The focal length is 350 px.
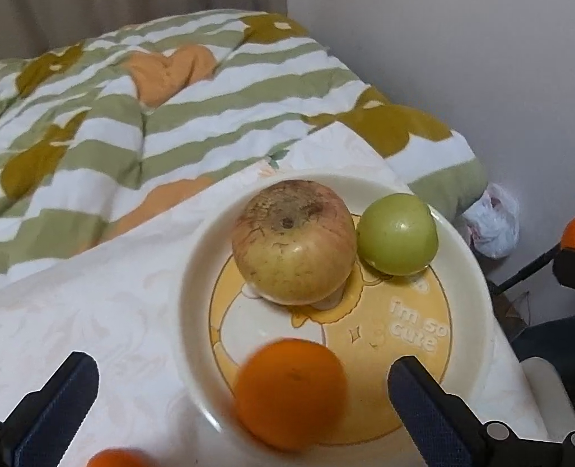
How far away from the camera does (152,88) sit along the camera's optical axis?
0.629 m

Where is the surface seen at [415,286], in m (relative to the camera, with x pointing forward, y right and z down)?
(0.230, 0.091, 0.036)

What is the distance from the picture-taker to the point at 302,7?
3.302 ft

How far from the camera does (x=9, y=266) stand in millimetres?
356

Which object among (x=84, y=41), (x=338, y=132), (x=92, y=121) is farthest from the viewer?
(x=84, y=41)

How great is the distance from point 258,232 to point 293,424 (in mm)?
97

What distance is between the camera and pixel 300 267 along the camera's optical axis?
17.1 cm

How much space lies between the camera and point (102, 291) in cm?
21.5

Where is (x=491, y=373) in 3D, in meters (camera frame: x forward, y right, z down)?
(0.196, 0.146, 0.093)

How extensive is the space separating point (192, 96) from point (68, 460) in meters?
0.673

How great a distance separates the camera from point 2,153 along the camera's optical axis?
1.662 feet

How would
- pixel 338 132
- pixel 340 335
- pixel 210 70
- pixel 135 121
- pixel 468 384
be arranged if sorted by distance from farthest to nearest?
pixel 210 70 > pixel 135 121 > pixel 338 132 > pixel 340 335 > pixel 468 384

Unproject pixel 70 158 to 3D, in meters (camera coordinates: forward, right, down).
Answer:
(0.445, -0.327, -0.122)

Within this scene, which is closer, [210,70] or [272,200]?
[272,200]

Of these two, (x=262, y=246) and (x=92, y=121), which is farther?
(x=92, y=121)

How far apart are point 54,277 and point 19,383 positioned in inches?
3.49

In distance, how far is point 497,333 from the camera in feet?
0.681

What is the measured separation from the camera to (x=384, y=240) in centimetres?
20.6

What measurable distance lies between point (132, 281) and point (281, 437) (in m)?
0.149

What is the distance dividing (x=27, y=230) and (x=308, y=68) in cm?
63.4

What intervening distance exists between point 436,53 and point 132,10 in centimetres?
98.7

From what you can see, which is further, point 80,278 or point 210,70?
point 210,70

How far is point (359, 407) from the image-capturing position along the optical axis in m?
0.183
